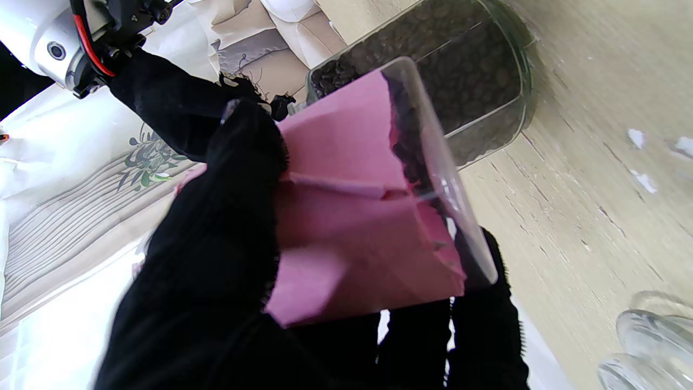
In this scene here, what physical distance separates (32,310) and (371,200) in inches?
37.72

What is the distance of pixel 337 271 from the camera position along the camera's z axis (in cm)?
9.0

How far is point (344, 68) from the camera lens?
189 millimetres

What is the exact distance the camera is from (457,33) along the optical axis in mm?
167

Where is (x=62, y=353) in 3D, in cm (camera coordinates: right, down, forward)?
(-56.9, 31.9, 60.5)

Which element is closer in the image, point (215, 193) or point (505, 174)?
point (215, 193)

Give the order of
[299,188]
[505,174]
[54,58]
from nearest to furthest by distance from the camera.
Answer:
[299,188]
[54,58]
[505,174]

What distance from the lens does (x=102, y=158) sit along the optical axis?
0.786 m

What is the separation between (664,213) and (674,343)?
0.213 ft

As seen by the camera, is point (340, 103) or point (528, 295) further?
point (528, 295)

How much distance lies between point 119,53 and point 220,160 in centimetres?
22.8

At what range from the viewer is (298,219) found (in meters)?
0.089

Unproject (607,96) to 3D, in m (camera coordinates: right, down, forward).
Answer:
(0.128, -0.049, 0.137)

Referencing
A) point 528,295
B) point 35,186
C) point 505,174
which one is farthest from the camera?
point 35,186

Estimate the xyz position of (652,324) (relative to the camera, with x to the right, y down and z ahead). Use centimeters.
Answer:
(17.1, 6.7, 15.6)

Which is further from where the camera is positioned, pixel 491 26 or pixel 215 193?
pixel 491 26

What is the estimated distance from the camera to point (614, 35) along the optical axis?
0.391ft

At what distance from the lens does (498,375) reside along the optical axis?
0.100 metres

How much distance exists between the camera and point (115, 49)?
219 mm

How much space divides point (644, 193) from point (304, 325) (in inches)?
6.97

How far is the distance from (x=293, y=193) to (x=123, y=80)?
21.7 cm

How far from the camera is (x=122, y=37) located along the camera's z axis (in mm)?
220

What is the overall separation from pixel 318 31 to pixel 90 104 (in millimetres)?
751
